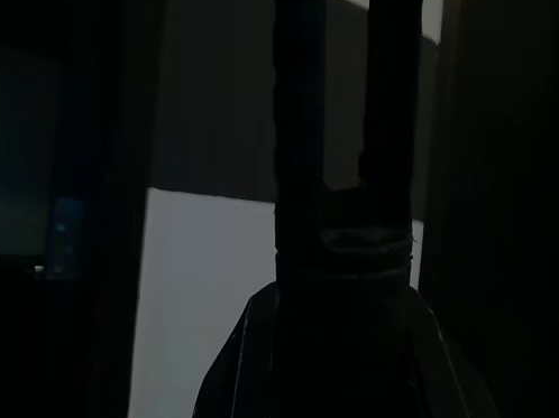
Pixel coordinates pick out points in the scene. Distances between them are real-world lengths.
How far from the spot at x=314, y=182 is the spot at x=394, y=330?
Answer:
2.8 cm
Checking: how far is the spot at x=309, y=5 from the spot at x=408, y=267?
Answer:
4.3 cm
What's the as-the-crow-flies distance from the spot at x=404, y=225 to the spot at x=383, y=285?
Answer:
1.0 cm
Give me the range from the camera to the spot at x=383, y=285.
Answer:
7.1 cm
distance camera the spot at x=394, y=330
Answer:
7.4 cm
